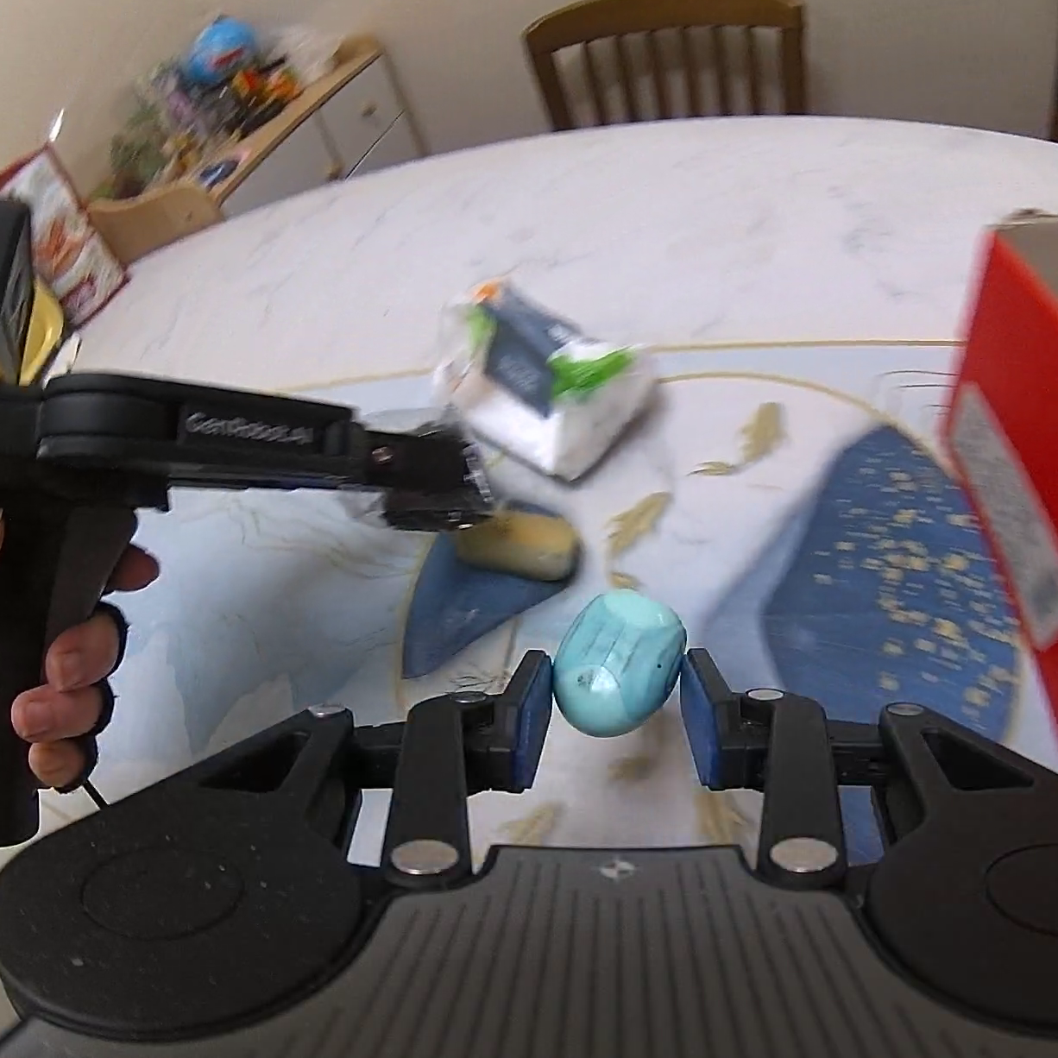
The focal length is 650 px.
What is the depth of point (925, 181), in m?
0.378
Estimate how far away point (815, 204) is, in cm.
37.7
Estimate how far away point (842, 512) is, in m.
0.250
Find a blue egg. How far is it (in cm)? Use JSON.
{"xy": [619, 655], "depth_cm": 12.5}
